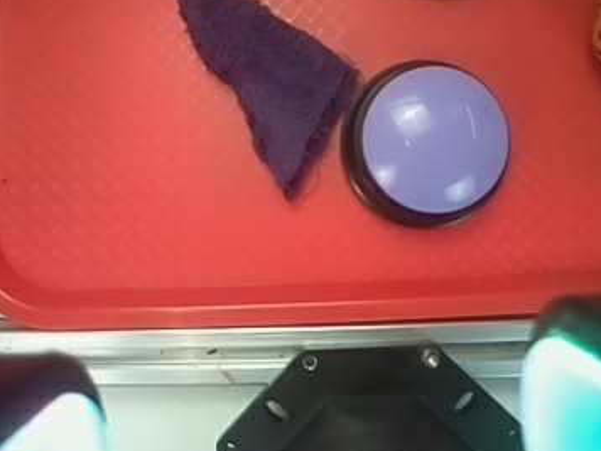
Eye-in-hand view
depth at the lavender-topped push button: 26.7 centimeters.
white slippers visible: No.
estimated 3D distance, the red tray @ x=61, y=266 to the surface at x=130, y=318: 4.9 centimeters.
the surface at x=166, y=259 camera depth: 29.7 centimeters.
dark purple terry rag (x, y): x=265, y=78
